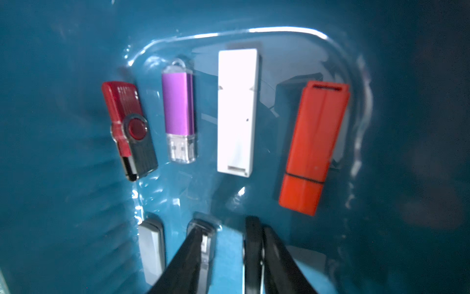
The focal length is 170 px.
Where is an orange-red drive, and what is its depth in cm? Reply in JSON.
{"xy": [325, 97], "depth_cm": 7.0}
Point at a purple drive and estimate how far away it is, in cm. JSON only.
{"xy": [177, 76], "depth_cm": 9.1}
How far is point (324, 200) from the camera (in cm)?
8.2
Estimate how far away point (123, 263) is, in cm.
11.7
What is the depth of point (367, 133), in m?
0.069
